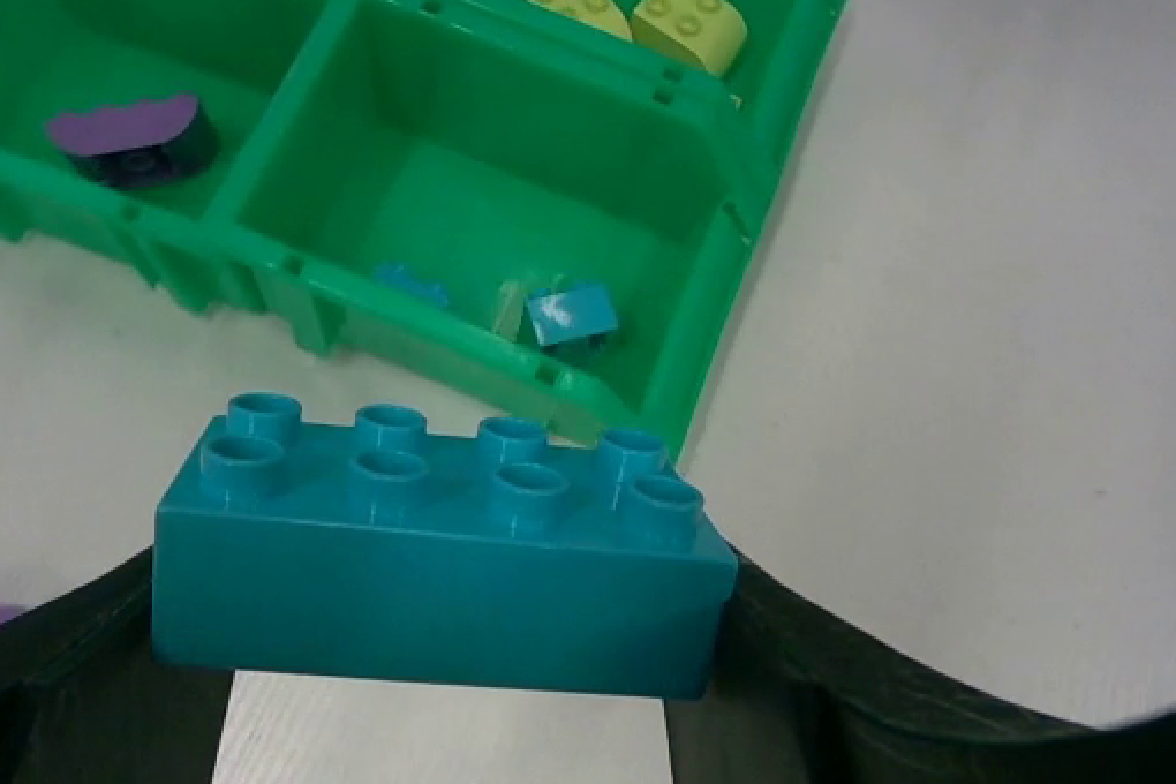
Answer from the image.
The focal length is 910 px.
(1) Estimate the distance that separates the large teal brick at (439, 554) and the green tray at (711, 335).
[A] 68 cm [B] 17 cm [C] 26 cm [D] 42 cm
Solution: [C] 26 cm
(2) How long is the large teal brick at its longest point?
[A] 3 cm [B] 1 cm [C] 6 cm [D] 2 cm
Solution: [C] 6 cm
